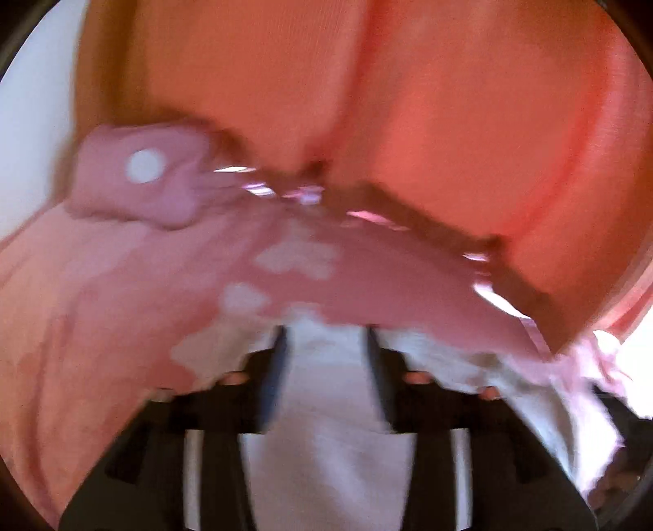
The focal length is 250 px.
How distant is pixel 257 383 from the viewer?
0.263ft

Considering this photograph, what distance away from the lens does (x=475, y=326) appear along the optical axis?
1.040 ft

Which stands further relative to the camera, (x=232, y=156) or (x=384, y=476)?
(x=232, y=156)

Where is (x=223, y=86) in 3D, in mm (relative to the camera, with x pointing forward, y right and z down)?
(220, -120, -216)

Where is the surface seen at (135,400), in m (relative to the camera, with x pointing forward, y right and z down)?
(0.134, -0.148, 0.101)

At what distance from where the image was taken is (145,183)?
239 mm

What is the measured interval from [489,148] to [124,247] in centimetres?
47.9

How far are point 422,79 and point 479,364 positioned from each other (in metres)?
0.352

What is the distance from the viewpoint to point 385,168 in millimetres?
329

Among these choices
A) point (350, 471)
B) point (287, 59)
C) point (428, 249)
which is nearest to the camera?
point (350, 471)

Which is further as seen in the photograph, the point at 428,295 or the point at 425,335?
the point at 428,295

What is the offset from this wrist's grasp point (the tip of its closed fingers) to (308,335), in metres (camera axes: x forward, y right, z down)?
(0.096, -0.015, 0.025)

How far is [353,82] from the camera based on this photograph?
0.738 feet

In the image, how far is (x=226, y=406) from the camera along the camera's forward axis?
0.067m

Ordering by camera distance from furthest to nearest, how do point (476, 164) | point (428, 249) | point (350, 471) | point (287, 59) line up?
point (428, 249) → point (476, 164) → point (287, 59) → point (350, 471)

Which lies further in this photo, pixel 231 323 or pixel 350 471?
pixel 231 323

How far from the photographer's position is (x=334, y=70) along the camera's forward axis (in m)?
0.213

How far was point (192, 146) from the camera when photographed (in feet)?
0.860

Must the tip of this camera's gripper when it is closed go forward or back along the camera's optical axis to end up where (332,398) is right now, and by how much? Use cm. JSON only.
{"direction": "forward", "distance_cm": 5.9}

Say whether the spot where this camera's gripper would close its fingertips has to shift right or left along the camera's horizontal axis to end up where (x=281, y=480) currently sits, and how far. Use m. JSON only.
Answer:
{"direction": "left", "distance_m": 0.031}

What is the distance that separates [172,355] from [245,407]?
149 mm

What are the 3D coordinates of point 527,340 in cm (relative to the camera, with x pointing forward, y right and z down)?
(33.5, 36.7, 12.8)

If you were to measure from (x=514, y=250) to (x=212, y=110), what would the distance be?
0.522m

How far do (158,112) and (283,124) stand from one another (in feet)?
0.611

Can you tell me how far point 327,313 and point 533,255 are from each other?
37.1 cm

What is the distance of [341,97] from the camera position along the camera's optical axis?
0.239 meters

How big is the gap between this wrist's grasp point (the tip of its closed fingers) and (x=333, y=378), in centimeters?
9.4
